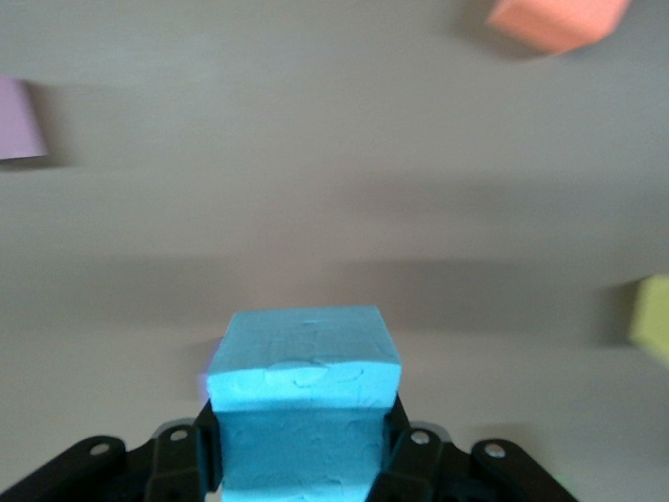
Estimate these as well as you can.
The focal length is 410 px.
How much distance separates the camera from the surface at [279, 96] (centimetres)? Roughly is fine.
~32 cm
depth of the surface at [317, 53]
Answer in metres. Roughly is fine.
~0.31 m
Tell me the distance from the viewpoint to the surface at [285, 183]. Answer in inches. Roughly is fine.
~13 in
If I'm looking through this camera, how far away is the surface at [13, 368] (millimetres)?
~401 mm
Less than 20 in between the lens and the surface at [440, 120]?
Yes
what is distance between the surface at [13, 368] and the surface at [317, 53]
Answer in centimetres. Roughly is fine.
~42 cm
